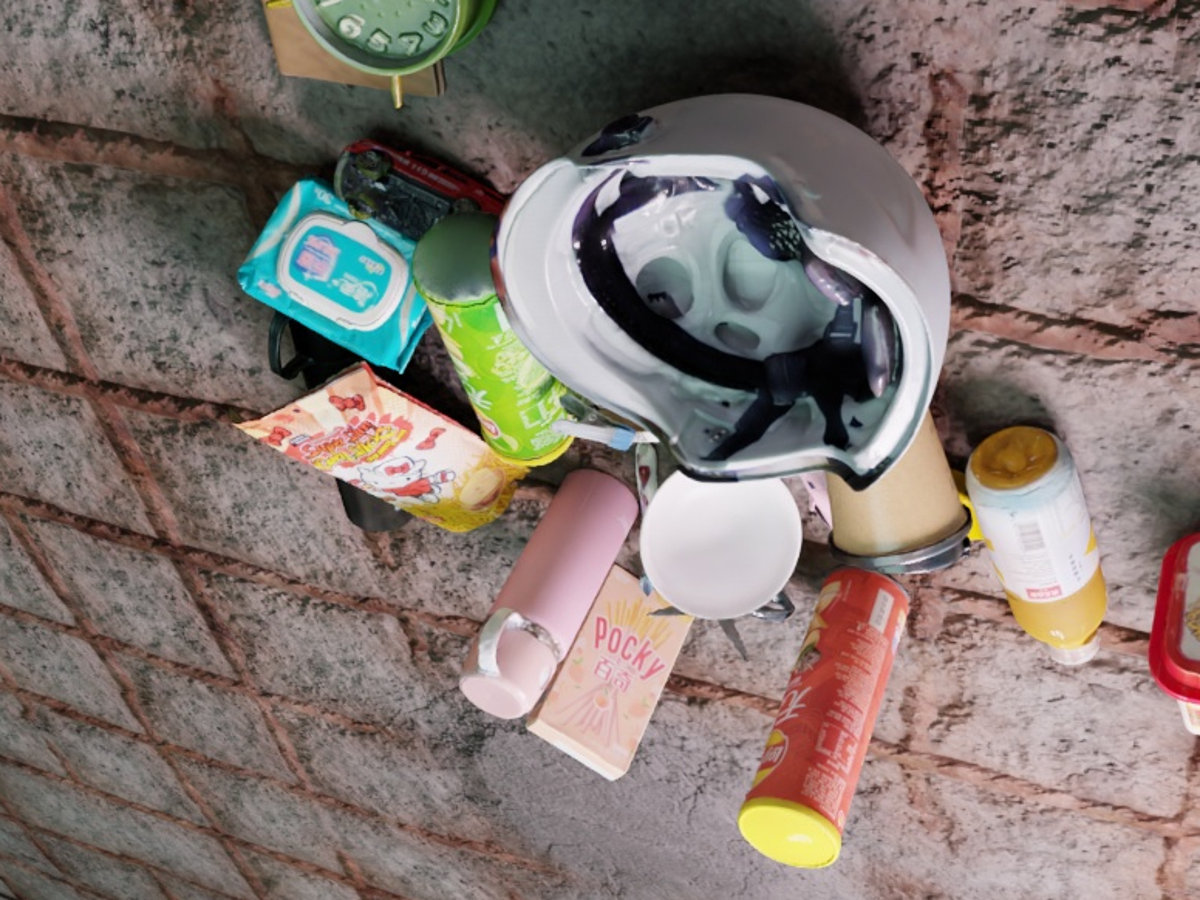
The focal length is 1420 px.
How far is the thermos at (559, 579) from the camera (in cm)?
105.6
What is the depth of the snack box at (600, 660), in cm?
115.0
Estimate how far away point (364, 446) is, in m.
1.006
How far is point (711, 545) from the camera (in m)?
1.002
